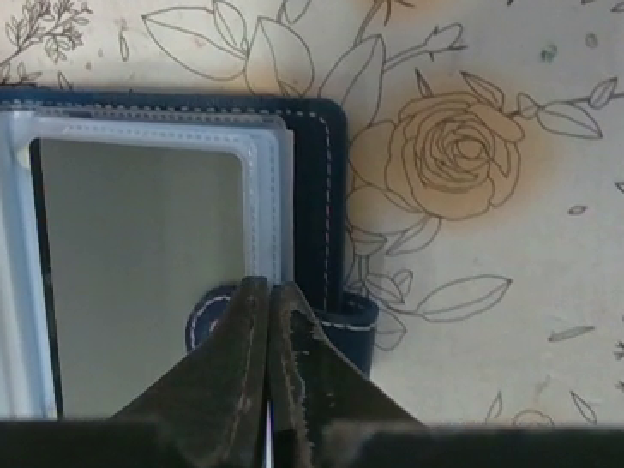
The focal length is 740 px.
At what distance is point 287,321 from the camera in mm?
119

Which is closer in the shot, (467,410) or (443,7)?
(443,7)

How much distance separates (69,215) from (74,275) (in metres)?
0.015

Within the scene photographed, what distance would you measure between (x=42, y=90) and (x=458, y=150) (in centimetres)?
9.6

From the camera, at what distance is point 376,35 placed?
0.480ft

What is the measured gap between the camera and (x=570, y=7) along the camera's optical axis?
0.135 metres

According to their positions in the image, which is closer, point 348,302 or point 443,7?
point 443,7

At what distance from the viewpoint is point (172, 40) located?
0.159 metres

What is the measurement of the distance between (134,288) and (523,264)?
0.085 meters

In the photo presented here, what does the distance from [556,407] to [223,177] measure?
0.278 ft

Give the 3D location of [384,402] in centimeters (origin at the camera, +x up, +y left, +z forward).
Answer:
(-1.9, -0.8, 8.8)

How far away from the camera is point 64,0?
0.538 ft

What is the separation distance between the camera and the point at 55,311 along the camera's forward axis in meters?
0.178

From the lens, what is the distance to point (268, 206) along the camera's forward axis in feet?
0.504

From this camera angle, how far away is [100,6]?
0.162 metres

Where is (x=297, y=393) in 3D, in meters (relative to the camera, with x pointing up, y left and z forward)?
(-0.019, 0.002, 0.088)

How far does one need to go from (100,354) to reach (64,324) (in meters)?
0.011

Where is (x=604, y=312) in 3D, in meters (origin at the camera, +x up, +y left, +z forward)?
(-0.015, -0.058, 0.150)

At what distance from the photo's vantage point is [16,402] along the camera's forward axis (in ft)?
0.627

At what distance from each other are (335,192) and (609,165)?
0.053 m

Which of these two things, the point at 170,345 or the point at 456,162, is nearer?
the point at 456,162
